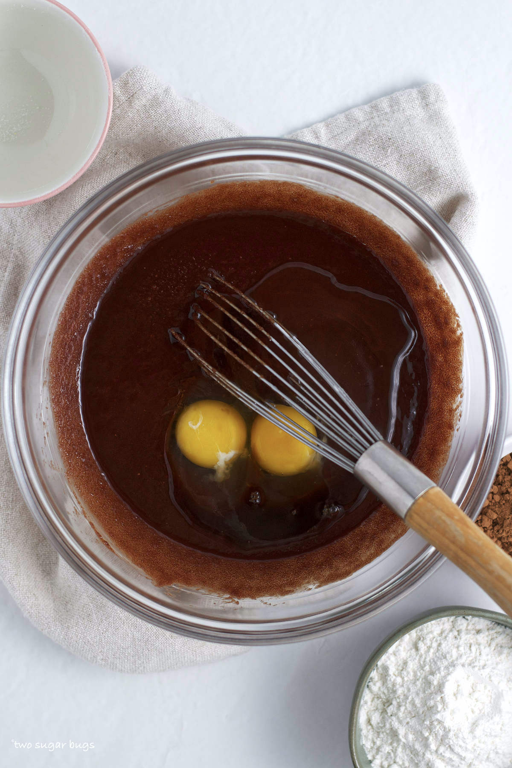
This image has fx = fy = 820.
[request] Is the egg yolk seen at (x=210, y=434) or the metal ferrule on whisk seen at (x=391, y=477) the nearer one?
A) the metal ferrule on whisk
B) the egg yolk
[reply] A) the metal ferrule on whisk
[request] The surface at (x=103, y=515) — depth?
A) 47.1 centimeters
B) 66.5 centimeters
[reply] A) 47.1 centimeters
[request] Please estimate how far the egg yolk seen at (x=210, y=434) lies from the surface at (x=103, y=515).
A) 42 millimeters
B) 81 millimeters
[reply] B) 81 millimeters
